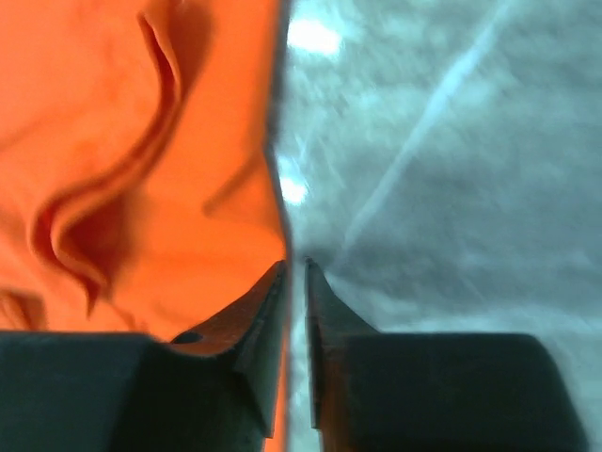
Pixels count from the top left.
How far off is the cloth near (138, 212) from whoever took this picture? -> ~6.4 inches
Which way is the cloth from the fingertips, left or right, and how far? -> left: 2.7 inches
